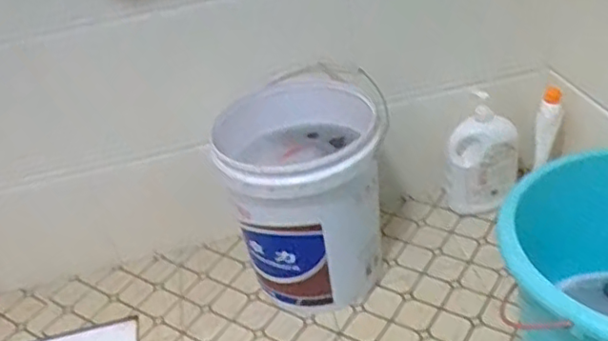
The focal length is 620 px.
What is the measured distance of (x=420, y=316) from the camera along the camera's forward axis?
1.19m

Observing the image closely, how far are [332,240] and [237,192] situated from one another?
189mm

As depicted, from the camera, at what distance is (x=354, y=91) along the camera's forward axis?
1.18 metres

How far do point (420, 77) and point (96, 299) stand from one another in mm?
884

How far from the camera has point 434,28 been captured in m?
1.34

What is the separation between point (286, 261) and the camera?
1.16 m

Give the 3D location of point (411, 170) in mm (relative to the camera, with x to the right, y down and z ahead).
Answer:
(250, 1, 1450)

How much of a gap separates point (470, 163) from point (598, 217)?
0.36 metres

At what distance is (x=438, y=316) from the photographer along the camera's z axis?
1180 millimetres

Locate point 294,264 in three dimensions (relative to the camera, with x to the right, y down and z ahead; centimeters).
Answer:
(-1.7, 17.5, 116.1)

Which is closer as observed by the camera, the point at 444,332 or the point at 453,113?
the point at 444,332

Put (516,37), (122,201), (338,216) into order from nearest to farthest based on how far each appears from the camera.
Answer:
(338,216)
(516,37)
(122,201)

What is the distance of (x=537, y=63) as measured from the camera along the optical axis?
1368mm

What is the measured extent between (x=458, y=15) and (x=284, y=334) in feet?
2.49

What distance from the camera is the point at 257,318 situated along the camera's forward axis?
1.25 meters

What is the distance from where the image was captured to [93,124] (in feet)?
3.99

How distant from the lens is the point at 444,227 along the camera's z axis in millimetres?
1382

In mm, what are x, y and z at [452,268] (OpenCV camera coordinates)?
(305, 201, 1278)

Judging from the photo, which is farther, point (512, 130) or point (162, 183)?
point (162, 183)

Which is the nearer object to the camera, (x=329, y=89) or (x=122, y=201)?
(x=329, y=89)

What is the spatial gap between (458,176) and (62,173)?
87.7 centimetres

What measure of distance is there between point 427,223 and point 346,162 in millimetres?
450

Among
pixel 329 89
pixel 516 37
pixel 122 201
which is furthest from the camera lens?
pixel 122 201
